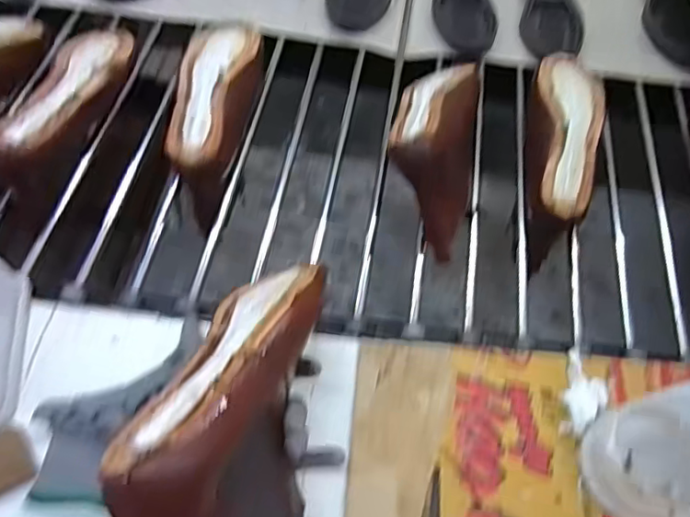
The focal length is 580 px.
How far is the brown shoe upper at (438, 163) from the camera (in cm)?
68.0
